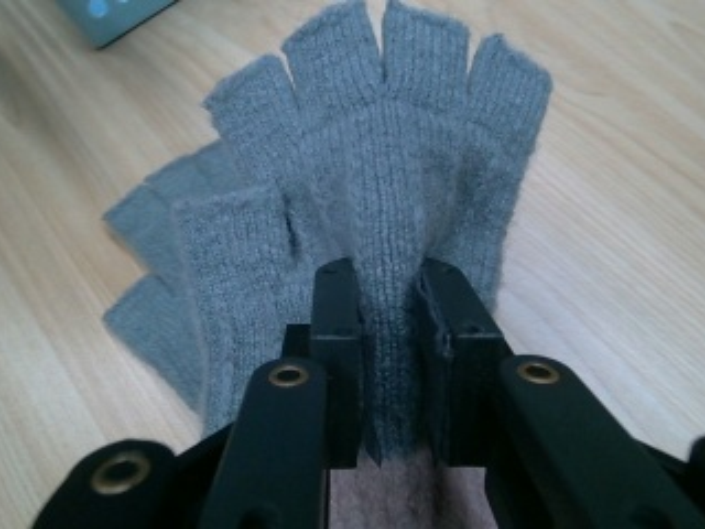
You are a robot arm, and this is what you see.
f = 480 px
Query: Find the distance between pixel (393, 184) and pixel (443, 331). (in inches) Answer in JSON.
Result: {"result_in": 1.4}
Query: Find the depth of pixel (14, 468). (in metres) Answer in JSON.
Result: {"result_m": 0.185}
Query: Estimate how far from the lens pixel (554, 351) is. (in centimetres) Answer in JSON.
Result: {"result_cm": 19.4}
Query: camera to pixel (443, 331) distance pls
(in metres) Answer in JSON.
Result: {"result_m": 0.077}
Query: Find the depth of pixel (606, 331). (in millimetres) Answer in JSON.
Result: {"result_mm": 196}
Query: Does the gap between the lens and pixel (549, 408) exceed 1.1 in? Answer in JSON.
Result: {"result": true}
